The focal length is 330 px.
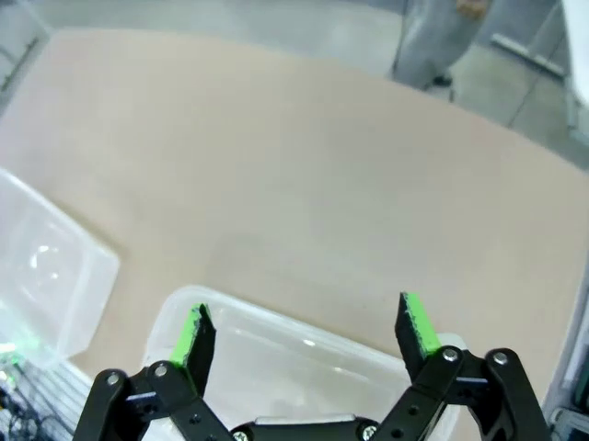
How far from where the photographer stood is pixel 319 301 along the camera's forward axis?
16.15 inches

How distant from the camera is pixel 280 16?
1.595 m

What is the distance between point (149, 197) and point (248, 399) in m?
0.319

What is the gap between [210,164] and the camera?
1.525 ft

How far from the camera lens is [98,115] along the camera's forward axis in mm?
513

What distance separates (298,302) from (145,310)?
8.52 inches

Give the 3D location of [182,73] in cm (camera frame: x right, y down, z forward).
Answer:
(-19.3, -26.5, 50.9)

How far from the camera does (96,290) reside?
1.450 ft

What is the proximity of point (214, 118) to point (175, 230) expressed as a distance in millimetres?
180

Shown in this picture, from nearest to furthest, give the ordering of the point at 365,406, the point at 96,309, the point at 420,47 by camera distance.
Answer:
the point at 365,406, the point at 96,309, the point at 420,47

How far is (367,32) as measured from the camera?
152.2 centimetres

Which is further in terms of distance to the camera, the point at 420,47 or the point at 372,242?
the point at 420,47

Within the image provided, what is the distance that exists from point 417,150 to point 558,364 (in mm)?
390

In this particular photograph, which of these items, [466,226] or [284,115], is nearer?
[466,226]

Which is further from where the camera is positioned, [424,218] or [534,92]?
[534,92]

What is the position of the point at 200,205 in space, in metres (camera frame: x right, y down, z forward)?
(-0.132, -0.031, 0.453)

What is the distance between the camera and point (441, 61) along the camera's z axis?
3.394ft

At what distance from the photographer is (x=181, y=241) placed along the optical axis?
1.457 ft

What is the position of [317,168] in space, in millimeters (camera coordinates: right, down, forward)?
(30, -80, 447)

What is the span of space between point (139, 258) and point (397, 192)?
37.2 cm

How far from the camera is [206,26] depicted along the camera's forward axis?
64.49 inches

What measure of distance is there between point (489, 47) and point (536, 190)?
168.6 centimetres

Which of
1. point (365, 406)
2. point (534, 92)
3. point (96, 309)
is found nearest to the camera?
point (365, 406)
